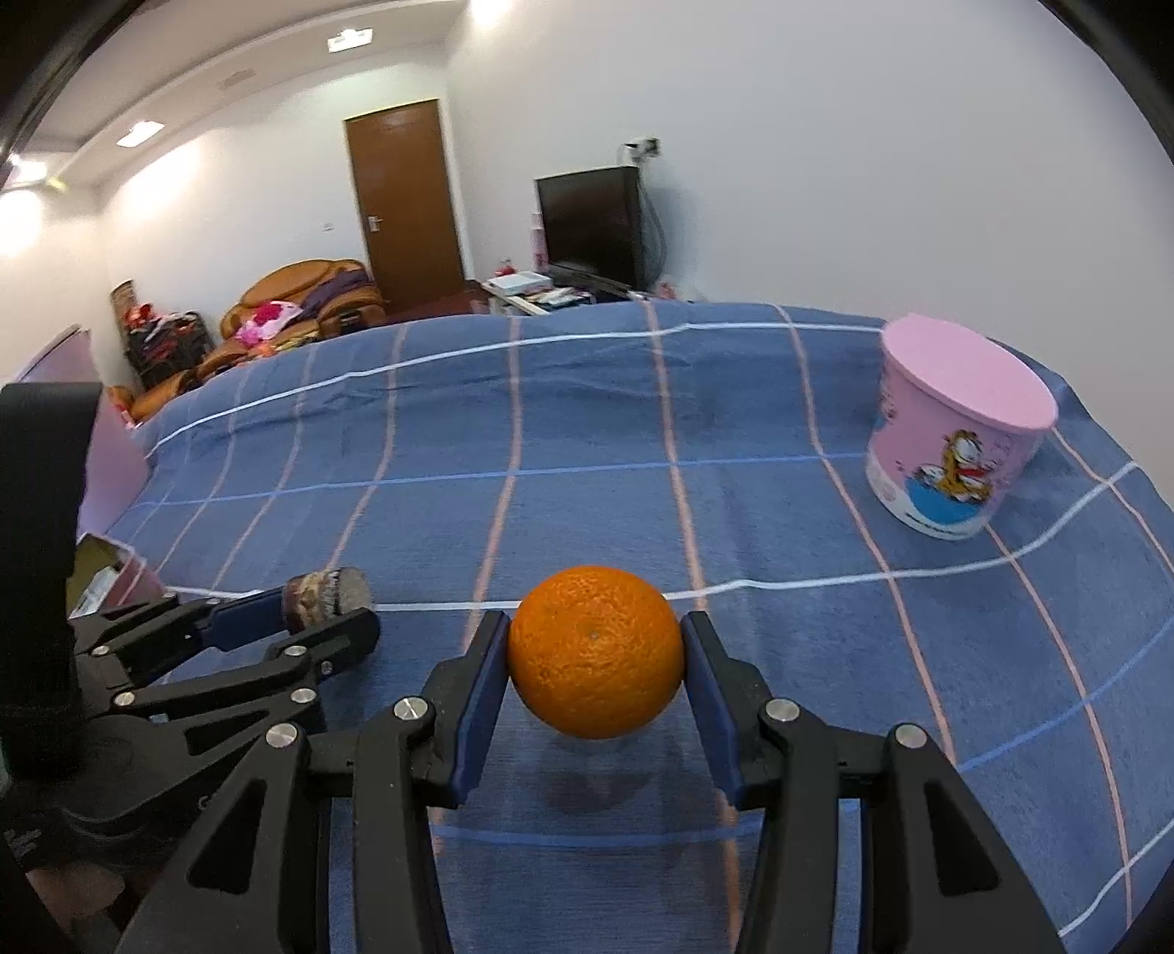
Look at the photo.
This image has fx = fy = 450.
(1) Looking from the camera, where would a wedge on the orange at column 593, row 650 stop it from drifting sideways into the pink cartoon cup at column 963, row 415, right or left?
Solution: Right
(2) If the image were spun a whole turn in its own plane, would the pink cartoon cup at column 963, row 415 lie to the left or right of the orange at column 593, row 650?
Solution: Right
